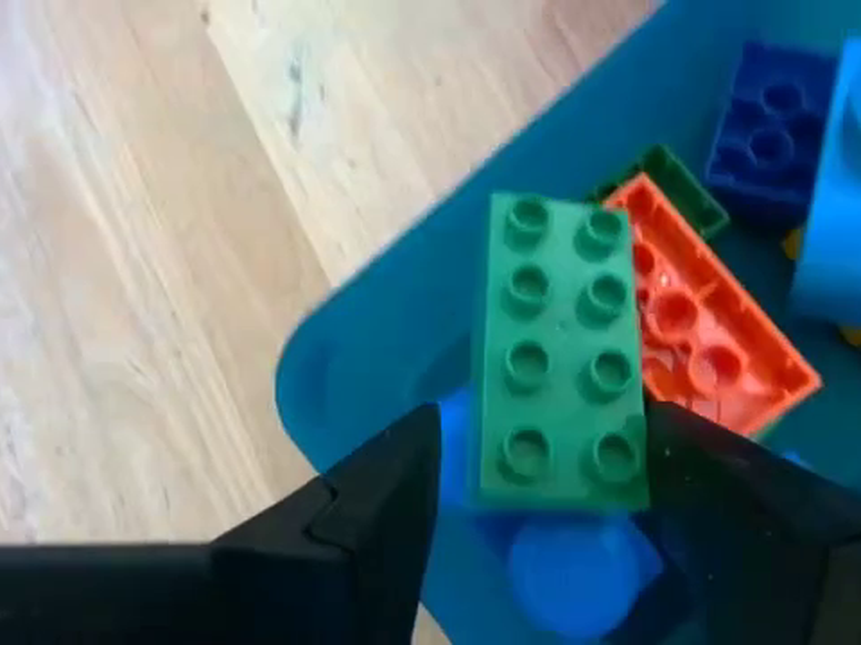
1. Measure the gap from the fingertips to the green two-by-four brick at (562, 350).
1.4 cm.
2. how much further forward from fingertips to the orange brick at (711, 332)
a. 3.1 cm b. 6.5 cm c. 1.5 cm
a
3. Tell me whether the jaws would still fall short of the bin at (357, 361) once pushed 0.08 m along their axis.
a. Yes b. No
b
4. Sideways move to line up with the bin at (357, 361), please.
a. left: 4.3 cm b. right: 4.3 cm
a
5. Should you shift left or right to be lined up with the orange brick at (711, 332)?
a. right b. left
a
